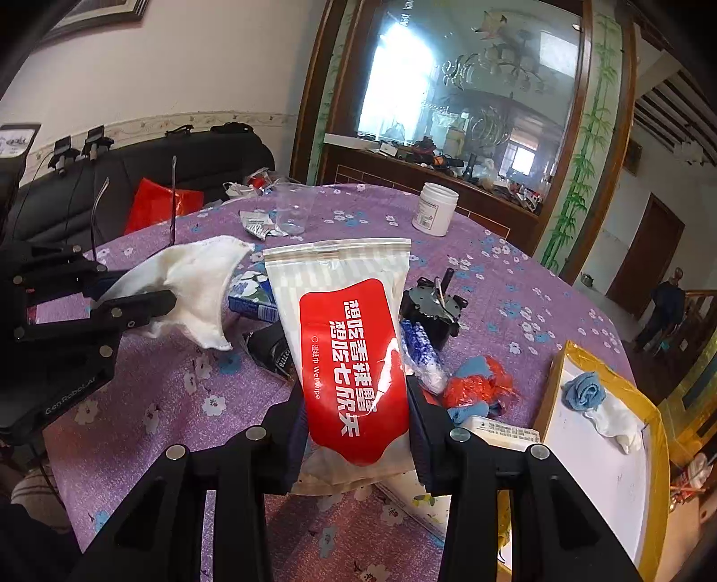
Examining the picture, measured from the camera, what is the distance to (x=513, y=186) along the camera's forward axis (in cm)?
103.3

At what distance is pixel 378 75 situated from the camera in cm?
123.9

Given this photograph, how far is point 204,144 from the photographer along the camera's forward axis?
104.5 cm

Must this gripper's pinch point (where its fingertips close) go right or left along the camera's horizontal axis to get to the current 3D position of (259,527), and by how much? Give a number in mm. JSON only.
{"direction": "left", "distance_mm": 22}

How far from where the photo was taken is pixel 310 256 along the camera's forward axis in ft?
0.424

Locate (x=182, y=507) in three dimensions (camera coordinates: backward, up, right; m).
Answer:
(-0.044, -0.048, -0.042)

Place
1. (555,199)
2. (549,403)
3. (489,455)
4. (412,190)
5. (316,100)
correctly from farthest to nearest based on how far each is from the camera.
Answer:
(316,100), (412,190), (555,199), (549,403), (489,455)

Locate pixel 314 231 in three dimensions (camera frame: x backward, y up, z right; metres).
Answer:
(-0.474, 0.138, -0.070)

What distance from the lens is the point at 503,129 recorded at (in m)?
0.983

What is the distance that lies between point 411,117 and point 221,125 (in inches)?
43.42

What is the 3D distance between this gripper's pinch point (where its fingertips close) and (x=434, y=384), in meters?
0.106

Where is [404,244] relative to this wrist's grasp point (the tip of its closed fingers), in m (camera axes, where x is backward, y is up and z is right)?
(-0.002, 0.069, 0.024)

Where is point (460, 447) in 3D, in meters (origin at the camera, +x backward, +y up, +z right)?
(-0.068, -0.040, 0.031)

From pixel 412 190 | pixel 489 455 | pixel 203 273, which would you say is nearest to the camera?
pixel 489 455

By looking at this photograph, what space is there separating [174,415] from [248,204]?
460 millimetres

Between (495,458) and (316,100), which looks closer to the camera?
(495,458)

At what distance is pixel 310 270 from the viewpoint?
0.127m

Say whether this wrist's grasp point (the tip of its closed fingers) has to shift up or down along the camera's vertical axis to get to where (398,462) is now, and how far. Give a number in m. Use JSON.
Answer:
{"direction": "down", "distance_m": 0.021}

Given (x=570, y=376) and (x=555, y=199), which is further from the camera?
(x=555, y=199)

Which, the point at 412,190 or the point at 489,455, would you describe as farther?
the point at 412,190

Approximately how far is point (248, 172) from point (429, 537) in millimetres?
1602

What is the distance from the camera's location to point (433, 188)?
1.814 ft

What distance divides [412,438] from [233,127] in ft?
5.587

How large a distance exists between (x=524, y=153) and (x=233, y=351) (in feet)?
4.652

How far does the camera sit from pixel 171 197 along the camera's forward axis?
76.1 centimetres

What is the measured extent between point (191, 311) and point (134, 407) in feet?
0.321

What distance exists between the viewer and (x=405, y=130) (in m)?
1.317
